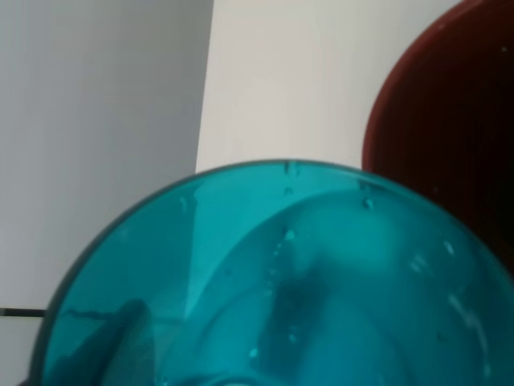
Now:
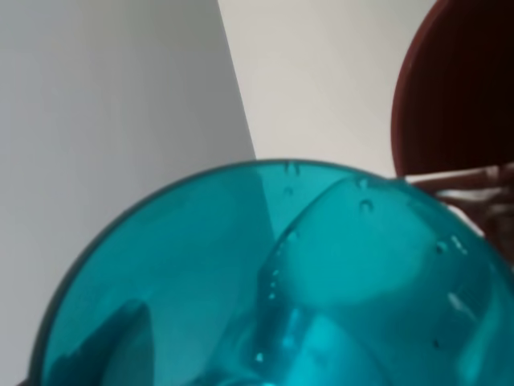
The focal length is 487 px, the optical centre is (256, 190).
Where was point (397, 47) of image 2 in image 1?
[375, 53]
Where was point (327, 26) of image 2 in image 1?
[315, 13]
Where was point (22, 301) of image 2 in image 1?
out of view
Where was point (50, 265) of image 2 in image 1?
out of view
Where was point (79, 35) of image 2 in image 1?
out of view
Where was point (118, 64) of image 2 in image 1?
out of view
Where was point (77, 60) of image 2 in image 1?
out of view
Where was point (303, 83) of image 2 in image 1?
[272, 58]
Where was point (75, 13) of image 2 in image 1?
out of view
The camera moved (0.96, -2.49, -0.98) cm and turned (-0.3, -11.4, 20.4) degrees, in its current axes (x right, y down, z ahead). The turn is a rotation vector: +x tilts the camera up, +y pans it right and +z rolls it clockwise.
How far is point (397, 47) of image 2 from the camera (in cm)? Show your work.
Same point in image 1: (375, 53)
Lens distortion: small
Corrected for the turn = (375, 53) rotated by (0.3, 11.4, -20.4) degrees = (421, -11)
Parallax in y = -11 - 47 = -58 px
Pixels from centre = -11 - 190 = -201 px
Depth = (focal length · move down - pixels from centre · move ahead) / parallax = (487 · (-2.49) - (-201) · (-0.98)) / (-58) = (-1212.63 - 196.98) / (-58) = -1409.61 / (-58) = 24.3 cm
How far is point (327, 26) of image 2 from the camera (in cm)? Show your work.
Same point in image 1: (315, 13)
Lens distortion: small
Corrected for the turn = (315, 13) rotated by (0.3, 11.4, -20.4) degrees = (345, -23)
Parallax in y = -23 - 26 = -49 px
Pixels from centre = -23 - 190 = -213 px
Depth = (focal length · move down - pixels from centre · move ahead) / parallax = (487 · (-2.49) - (-213) · (-0.98)) / (-49) = (-1212.63 - 208.74) / (-49) = -1421.37 / (-49) = 29.0 cm
